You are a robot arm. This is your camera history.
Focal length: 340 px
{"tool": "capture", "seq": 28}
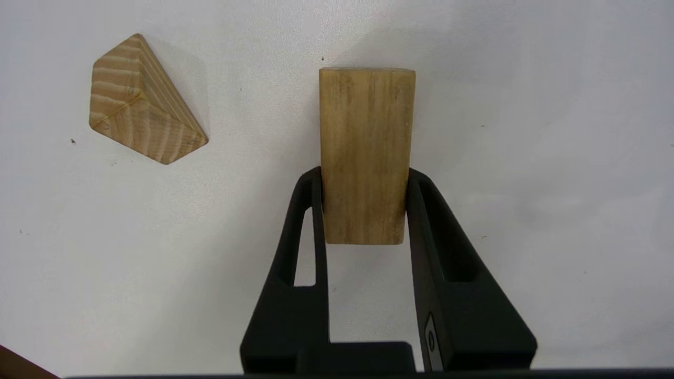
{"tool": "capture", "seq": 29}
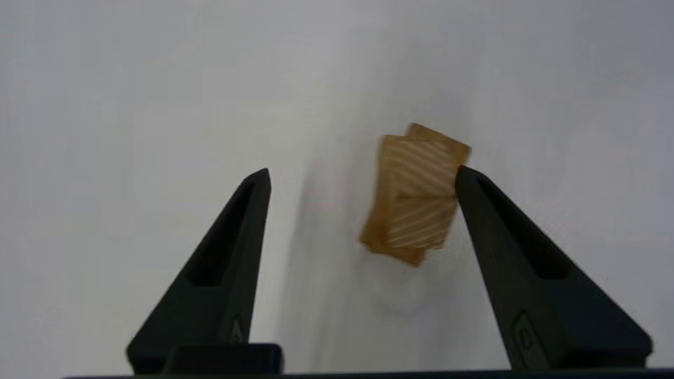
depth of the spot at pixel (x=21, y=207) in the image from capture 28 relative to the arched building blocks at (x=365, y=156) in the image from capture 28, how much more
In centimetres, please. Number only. 5.2
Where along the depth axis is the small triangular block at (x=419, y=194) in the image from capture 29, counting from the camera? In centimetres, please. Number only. 14.2
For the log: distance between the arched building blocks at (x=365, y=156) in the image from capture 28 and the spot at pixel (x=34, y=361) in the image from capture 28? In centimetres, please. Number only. 24.2
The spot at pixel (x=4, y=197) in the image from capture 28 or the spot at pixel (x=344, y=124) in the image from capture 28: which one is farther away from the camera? spot at pixel (x=4, y=197) in the image from capture 28
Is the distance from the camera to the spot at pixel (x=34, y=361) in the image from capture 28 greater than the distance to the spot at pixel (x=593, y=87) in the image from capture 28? yes
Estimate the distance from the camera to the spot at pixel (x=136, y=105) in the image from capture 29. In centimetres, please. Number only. 18.9
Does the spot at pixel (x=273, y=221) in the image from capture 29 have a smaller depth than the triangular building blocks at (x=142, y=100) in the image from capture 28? no
